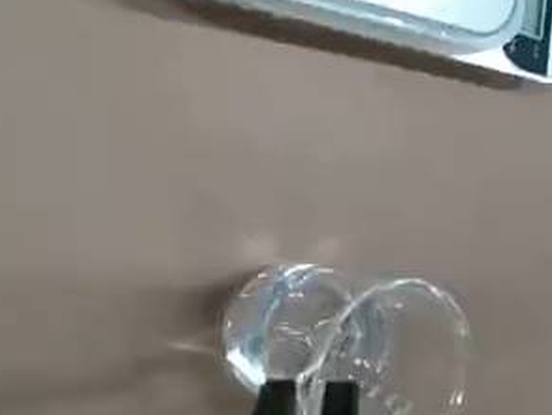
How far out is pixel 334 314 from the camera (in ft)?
0.897

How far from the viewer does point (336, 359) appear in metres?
0.270

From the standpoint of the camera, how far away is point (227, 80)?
26.3 cm

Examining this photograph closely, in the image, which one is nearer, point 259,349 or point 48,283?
point 48,283

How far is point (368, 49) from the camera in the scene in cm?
28.9

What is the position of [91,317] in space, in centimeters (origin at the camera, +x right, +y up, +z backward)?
(-6.0, -3.6, -24.7)

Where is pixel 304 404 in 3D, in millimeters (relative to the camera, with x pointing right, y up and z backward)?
(10, -65, -246)

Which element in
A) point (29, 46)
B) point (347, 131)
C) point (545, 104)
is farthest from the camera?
point (545, 104)

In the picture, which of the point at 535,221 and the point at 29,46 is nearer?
the point at 29,46

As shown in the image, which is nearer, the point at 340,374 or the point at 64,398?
the point at 64,398

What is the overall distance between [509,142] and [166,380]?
0.597 ft

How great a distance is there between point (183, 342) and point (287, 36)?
4.61 inches

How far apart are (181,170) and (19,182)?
52 millimetres

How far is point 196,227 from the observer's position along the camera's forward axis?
262mm

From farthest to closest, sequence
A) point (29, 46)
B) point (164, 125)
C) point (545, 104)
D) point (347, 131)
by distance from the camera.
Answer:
point (545, 104) → point (347, 131) → point (164, 125) → point (29, 46)

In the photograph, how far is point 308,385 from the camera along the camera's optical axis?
262mm

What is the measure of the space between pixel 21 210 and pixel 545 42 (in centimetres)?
22.1

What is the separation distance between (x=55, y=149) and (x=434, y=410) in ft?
0.582

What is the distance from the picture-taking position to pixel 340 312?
0.272m

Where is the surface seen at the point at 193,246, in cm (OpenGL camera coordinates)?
(-2.8, -1.3, -26.1)

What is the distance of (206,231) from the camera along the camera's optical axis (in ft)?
0.863

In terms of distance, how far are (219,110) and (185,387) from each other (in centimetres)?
9.8

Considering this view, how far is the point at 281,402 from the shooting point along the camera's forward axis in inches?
5.54
